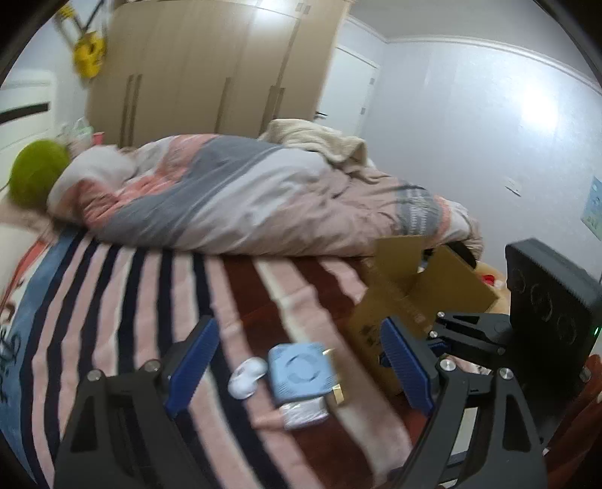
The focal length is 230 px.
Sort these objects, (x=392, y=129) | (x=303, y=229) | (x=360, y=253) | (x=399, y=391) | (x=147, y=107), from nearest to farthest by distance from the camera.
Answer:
1. (x=399, y=391)
2. (x=303, y=229)
3. (x=360, y=253)
4. (x=147, y=107)
5. (x=392, y=129)

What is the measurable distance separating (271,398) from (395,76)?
325.2cm

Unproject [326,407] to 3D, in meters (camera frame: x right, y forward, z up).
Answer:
(0.035, 0.260, -0.205)

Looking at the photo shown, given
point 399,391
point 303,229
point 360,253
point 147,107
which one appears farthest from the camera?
point 147,107

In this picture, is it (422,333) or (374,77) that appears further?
(374,77)

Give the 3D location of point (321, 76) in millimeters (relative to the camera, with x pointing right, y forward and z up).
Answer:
(204, 1707, 1693)

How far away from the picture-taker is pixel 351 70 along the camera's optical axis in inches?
85.05

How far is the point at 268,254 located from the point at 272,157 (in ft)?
0.862

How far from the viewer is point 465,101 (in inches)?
55.72

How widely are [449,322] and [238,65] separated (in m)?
2.127

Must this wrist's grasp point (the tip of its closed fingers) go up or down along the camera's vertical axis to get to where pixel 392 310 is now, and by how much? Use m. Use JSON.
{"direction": "down", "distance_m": 0.038}

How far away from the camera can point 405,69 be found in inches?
74.95

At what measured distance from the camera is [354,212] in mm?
617

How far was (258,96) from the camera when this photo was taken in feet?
5.347

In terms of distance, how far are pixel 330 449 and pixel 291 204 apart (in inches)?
19.16

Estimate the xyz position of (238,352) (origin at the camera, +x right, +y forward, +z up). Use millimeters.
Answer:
(-88, 300, -139)

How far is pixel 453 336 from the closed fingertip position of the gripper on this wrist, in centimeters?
12.9

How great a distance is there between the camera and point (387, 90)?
222.2 cm

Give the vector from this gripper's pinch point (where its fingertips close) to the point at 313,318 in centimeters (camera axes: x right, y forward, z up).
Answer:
(2.4, 25.6, -7.4)

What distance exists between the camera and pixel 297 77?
1640 mm

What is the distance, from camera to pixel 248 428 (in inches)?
8.46

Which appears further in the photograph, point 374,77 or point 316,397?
point 374,77

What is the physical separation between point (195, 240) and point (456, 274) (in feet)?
1.648

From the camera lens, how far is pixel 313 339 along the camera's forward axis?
35.0 cm

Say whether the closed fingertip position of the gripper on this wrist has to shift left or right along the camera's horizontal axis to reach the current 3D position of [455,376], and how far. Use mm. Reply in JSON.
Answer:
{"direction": "right", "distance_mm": 58}

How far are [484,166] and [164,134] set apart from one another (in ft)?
9.012

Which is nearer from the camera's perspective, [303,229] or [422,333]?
[422,333]
